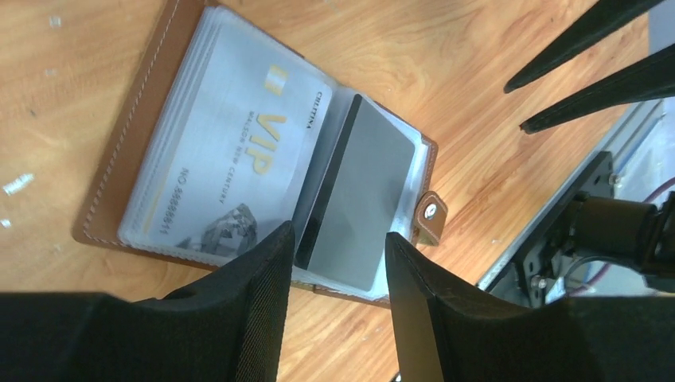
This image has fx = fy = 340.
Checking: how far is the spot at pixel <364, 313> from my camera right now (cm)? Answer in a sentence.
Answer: The camera sees the spot at pixel <364, 313> at a depth of 21.0 cm.
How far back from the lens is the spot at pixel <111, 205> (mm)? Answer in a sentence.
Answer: Seen from the camera, the spot at pixel <111, 205> lies at a depth of 127 mm.
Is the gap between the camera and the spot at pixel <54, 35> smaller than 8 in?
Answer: Yes
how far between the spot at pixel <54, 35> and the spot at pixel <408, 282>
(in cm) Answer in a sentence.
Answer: The distance separating the spot at pixel <54, 35> and the spot at pixel <408, 282> is roughly 13.7 cm.
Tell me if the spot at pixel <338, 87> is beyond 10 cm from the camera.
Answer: Yes
